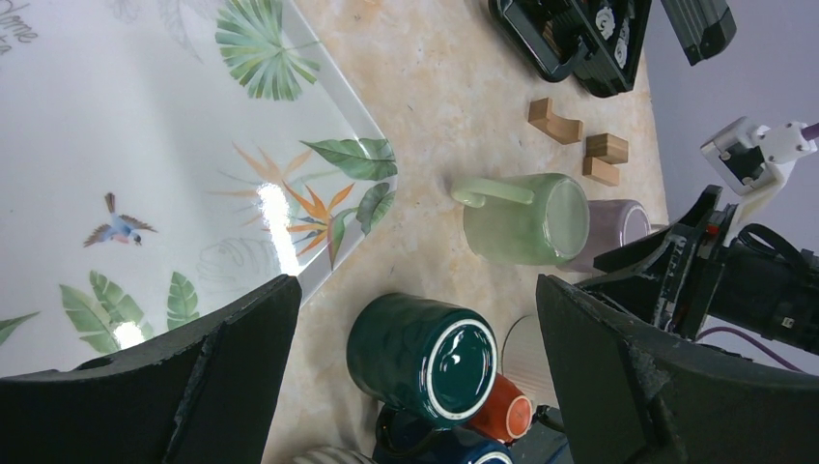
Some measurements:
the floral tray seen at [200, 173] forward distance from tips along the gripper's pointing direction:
113 mm.
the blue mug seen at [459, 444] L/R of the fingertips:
Right.
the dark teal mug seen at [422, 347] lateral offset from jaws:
4 mm right.
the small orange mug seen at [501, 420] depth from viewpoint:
368 mm.
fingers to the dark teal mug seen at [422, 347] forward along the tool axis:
37 mm.
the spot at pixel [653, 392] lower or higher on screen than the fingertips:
Lower.
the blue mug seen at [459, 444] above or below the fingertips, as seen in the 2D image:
Below.
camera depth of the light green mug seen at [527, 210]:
355 mm.
